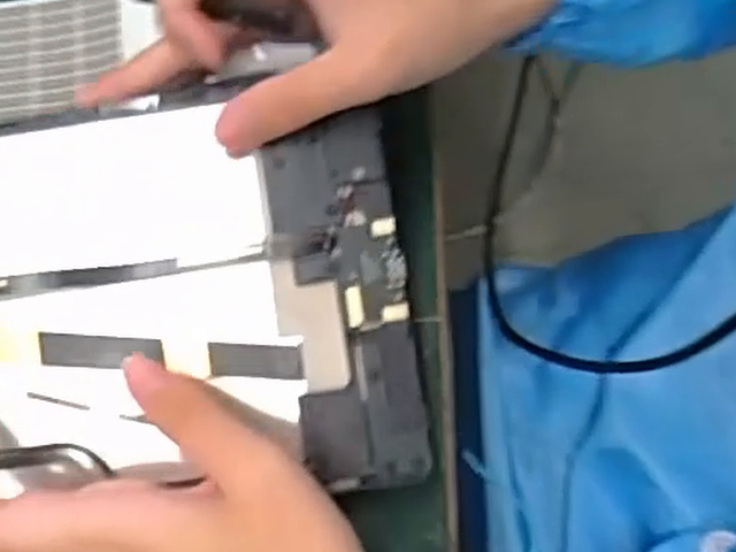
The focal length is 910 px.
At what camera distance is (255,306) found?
0.323 meters

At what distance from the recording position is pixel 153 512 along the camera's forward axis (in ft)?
0.879

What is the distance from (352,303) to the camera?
32.1 centimetres

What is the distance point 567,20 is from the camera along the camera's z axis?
35.0 centimetres

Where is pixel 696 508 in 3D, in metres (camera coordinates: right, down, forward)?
(0.152, 0.110, 0.444)

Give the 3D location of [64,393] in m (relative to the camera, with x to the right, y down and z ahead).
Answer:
(-0.109, 0.042, 0.313)

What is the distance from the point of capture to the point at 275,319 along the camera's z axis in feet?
1.055

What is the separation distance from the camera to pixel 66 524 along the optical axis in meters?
0.262

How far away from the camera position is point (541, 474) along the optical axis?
502 millimetres

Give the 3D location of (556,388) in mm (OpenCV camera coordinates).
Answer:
(102, 62, 514)

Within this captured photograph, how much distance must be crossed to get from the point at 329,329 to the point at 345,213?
0.042 m

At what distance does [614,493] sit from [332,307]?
21.5 centimetres

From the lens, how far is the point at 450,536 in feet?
1.112

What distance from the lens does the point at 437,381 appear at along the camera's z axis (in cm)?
35.5

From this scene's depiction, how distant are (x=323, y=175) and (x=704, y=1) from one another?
16.2 centimetres
